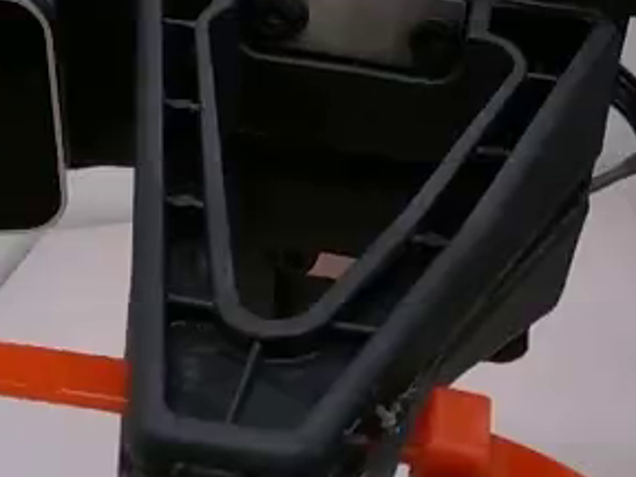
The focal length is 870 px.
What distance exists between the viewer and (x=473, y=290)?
3.50 inches

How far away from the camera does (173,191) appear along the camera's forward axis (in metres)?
0.09

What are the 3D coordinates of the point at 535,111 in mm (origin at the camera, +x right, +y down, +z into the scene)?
(26, -15, 102)

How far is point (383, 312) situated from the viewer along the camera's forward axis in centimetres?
8.0

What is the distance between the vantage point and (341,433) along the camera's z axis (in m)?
0.07

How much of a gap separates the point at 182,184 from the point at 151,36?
0.03 meters

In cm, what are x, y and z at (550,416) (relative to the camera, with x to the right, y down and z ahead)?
(15.9, 12.2, 57.4)

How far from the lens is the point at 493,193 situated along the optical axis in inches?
3.47

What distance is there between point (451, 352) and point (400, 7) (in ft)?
0.16

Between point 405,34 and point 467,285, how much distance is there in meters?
0.04

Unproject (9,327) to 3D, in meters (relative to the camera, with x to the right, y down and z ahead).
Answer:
(-0.275, 0.081, 0.820)

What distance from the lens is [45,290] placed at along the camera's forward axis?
0.88m

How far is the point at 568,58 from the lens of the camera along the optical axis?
111 mm

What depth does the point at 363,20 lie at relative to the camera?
11.6 cm

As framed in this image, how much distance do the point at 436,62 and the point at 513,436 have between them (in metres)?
0.49

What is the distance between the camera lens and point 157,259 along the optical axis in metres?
0.08

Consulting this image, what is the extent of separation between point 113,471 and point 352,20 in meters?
0.54

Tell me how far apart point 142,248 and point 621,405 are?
0.55 m
